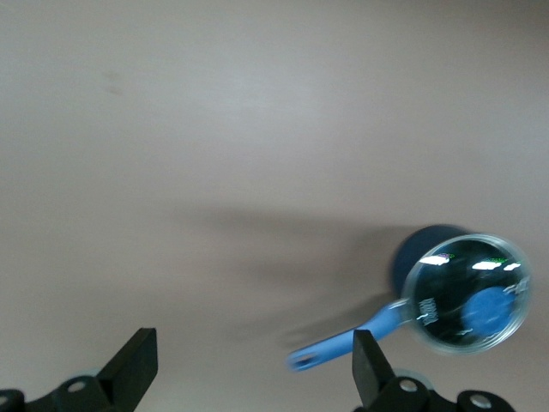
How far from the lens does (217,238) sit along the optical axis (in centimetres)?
51.0

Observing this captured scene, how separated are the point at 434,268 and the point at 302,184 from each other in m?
0.212

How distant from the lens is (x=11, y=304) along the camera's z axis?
52.3cm

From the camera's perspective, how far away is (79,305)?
0.526 meters

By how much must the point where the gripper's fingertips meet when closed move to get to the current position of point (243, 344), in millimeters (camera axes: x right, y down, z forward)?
(-46, 161, 384)

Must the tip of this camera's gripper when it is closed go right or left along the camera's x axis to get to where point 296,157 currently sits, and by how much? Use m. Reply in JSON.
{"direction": "right", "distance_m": 0.038}

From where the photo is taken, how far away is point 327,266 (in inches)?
20.69

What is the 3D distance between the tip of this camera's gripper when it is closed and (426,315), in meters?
0.351

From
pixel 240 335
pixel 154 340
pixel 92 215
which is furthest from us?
pixel 240 335

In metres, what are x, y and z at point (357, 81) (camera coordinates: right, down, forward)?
(0.113, -0.181, 0.468)

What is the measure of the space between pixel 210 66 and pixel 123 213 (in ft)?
0.819

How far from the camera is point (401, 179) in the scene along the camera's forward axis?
500 millimetres

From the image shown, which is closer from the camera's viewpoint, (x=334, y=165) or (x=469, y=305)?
(x=469, y=305)

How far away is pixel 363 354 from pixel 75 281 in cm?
52.5

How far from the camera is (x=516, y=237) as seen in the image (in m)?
0.524

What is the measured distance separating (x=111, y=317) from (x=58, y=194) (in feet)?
0.683

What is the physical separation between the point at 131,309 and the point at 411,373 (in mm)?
481

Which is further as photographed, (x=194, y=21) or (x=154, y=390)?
(x=154, y=390)

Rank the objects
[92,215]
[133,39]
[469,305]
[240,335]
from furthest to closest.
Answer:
[240,335] → [92,215] → [133,39] → [469,305]

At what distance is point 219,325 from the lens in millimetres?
540

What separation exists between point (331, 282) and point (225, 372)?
0.780 feet

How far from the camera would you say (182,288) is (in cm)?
52.5

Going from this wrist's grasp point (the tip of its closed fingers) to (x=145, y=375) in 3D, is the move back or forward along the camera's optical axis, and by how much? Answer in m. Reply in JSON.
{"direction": "back", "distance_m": 0.026}

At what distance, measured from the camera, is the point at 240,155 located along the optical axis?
485 mm

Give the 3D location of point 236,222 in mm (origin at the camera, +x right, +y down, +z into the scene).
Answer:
(-62, 20, 506)

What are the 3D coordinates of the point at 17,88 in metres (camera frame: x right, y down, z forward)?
(-0.360, -0.167, 0.457)

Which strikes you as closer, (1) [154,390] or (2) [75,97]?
(2) [75,97]
